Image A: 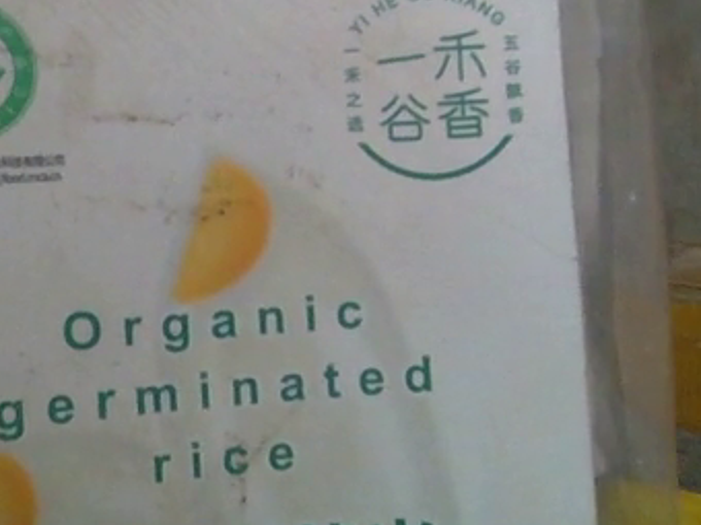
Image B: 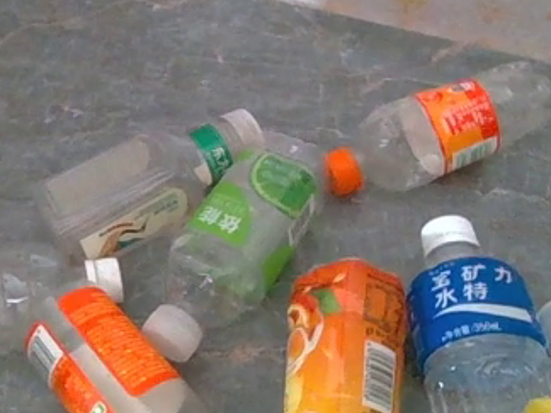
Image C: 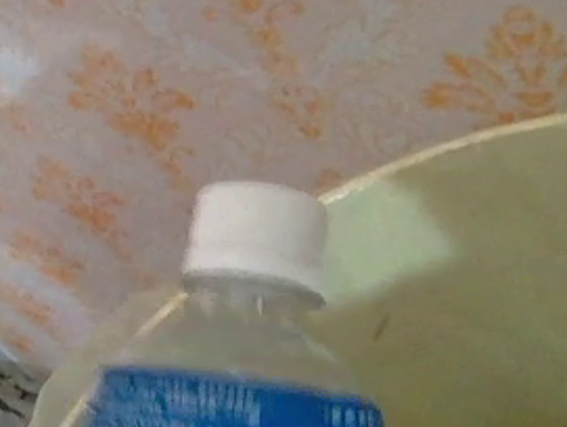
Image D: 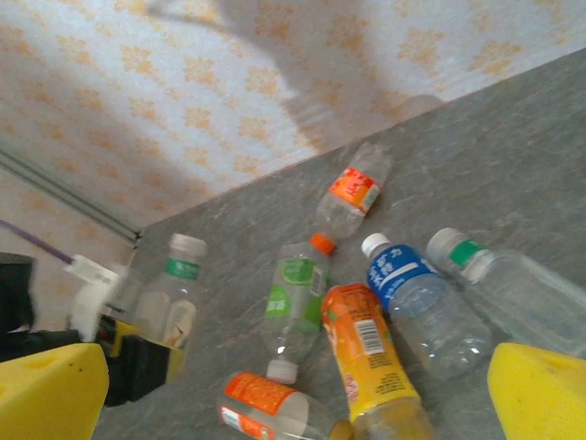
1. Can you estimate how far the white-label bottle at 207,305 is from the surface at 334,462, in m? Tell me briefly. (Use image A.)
It comes to 0.016 m.
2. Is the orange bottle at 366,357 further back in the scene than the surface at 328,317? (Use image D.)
No.
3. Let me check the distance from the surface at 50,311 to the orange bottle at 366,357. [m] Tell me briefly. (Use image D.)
They're about 0.736 m apart.
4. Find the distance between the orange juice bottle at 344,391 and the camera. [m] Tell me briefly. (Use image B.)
It's 0.324 m away.
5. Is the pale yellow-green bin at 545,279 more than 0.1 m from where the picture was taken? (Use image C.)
Yes.
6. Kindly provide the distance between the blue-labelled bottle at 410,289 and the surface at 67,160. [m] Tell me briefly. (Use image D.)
The distance is about 0.748 m.
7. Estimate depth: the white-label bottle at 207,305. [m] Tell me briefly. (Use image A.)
0.062 m, roughly.
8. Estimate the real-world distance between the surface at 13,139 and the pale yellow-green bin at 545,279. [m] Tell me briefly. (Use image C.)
They're about 0.233 m apart.
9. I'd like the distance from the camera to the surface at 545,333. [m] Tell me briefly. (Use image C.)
Maybe 0.244 m.
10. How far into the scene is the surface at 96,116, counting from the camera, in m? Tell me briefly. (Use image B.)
I'd say 0.555 m.
